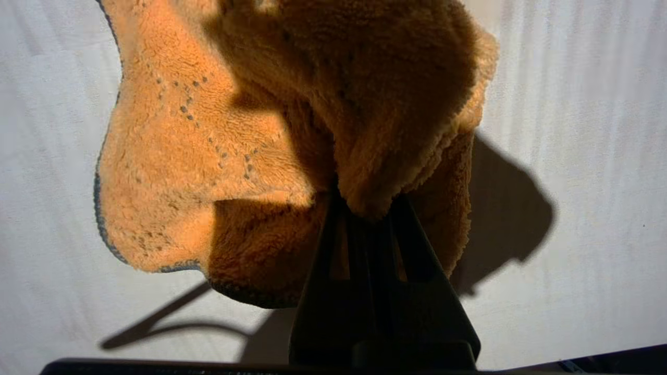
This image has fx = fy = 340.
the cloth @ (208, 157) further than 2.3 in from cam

yep

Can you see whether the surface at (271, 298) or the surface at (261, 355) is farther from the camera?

the surface at (261, 355)

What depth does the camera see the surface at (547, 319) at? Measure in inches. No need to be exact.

8 in

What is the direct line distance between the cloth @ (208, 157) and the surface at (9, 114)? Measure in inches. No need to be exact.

4 in

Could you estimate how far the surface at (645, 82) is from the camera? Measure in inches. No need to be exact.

6 in

